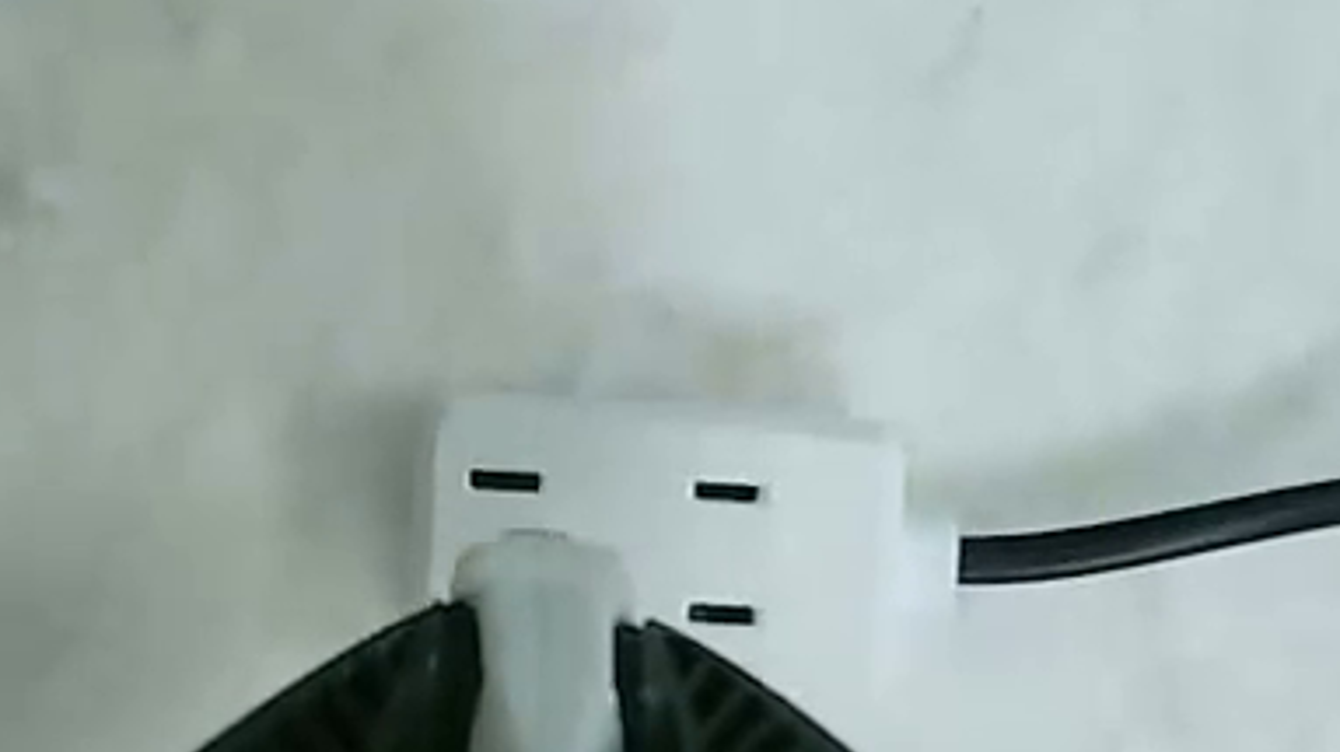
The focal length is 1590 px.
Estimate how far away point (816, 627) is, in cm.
16.5
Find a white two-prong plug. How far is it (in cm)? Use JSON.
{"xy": [533, 697], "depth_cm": 12.3}
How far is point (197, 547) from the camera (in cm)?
17.0
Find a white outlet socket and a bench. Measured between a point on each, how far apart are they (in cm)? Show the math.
White outlet socket: at (687, 505), depth: about 16.4 cm
Bench: at (1, 295), depth: about 16.9 cm
Gap across the image: about 7.6 cm
Depth gap = 16.9 - 16.4 = 0.5 cm
Total distance = sqrt(gap across the image^2 + depth gap^2) = sqrt(7.6^2 + 0.5^2) = 7.6 cm
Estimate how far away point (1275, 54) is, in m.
0.176
